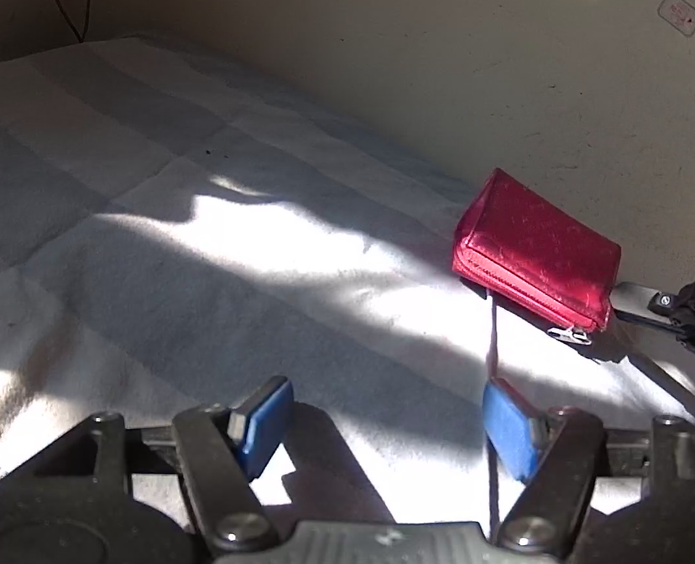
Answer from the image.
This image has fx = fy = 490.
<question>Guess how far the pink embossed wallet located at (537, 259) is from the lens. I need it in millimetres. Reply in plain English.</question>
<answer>The pink embossed wallet located at (537, 259) sits about 245 millimetres away.</answer>
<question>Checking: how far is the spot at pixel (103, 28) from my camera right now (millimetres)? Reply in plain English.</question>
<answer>That's 411 millimetres.</answer>
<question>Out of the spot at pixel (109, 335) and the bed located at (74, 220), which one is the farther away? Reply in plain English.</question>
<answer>The bed located at (74, 220).</answer>
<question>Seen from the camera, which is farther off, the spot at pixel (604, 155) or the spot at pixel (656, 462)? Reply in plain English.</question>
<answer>I'd go with the spot at pixel (604, 155).</answer>
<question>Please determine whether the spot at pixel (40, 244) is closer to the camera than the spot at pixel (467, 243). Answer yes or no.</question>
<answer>yes</answer>
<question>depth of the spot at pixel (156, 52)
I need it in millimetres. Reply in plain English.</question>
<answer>I'd say 359 millimetres.</answer>
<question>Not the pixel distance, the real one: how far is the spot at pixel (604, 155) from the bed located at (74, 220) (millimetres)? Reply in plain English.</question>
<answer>About 366 millimetres.</answer>
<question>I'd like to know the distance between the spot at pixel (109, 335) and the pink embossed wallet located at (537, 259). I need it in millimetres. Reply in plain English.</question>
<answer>Looks like 207 millimetres.</answer>
